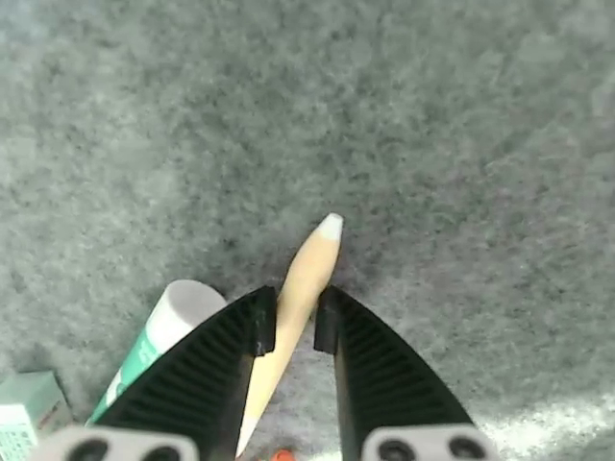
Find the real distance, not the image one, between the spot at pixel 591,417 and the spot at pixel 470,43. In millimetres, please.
approx 120 millimeters
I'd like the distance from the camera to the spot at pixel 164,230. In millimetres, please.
119 millimeters, roughly.
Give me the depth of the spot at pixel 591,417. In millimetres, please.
It's about 136 millimeters away.
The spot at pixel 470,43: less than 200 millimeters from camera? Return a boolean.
True
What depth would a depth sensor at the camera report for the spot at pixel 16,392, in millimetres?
Its depth is about 135 millimeters.
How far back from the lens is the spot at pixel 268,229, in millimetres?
The depth is 118 millimeters.
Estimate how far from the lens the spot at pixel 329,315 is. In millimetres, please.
Its depth is about 114 millimeters.
